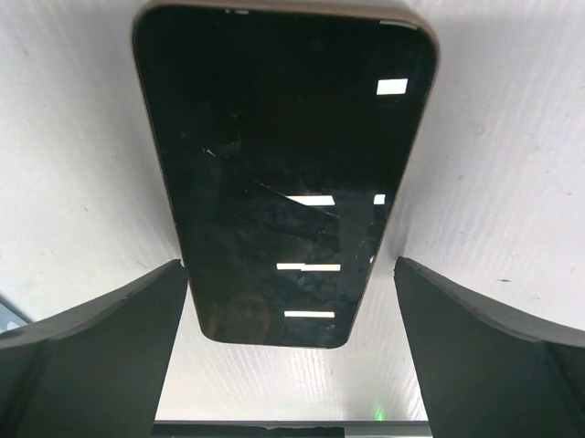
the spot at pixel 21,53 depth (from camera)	3.9 inches
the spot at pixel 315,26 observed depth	3.3 inches
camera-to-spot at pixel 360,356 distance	8.3 inches
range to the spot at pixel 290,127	4.0 inches
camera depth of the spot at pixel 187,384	9.7 inches
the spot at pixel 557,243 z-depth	5.6 inches
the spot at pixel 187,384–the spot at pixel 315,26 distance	9.5 inches
